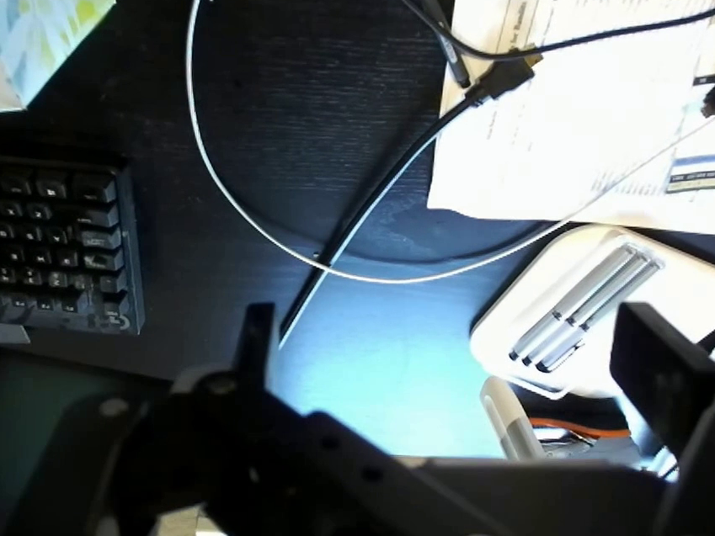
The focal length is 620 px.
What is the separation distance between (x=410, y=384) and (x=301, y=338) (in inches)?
4.85

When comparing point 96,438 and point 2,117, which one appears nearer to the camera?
point 96,438

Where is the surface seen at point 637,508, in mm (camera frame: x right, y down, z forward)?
(39, 34, 89)

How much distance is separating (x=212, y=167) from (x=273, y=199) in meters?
0.050

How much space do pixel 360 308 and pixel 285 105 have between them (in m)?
0.198

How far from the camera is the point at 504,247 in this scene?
48.6cm

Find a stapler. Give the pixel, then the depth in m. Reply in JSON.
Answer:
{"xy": [510, 419], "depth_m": 0.437}

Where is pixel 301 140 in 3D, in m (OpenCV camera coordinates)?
(-0.039, -0.088, 0.420)

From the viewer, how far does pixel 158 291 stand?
52.1 centimetres

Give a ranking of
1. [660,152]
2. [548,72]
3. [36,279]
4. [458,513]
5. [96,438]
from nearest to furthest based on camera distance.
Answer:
[458,513]
[96,438]
[548,72]
[660,152]
[36,279]

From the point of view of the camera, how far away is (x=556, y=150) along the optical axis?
42.1 centimetres

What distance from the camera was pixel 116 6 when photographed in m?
0.357

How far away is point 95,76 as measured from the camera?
38.8cm

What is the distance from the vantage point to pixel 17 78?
10.06 inches

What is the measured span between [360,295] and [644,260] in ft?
0.719

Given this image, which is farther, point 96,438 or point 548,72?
point 548,72

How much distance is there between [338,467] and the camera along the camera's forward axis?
8.7 cm

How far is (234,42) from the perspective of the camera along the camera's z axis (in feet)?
1.224
